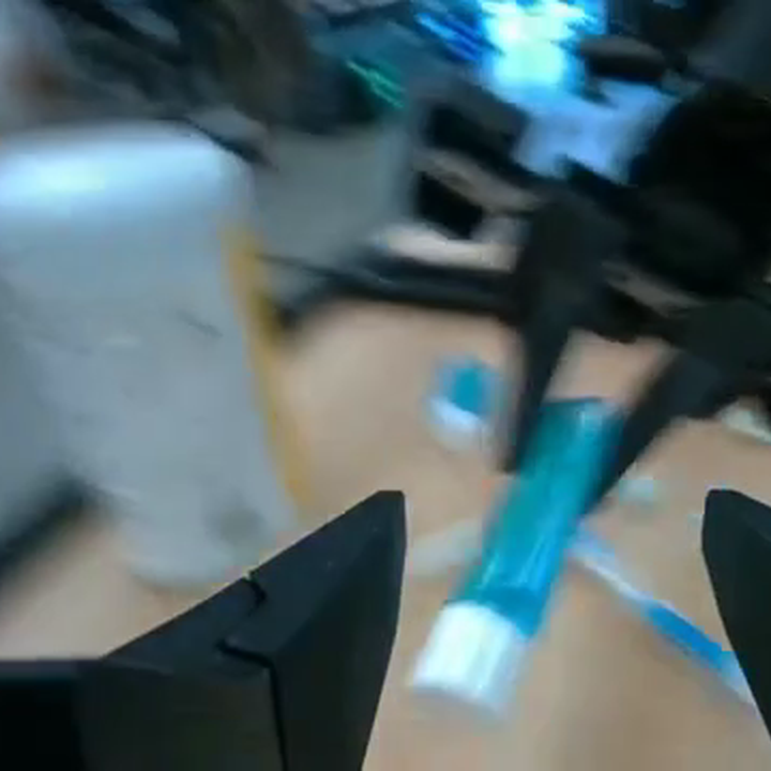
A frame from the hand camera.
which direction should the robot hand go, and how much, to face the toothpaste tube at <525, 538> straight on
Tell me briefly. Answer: Just 0.1 inches left and 1.2 inches down.
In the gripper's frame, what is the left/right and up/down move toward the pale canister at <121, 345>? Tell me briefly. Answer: The gripper should go 6.4 inches left and 0.9 inches down.
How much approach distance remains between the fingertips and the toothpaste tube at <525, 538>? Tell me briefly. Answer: 1.7 inches forward.
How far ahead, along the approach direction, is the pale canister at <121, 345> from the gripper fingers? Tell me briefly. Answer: Something like 6.9 inches.
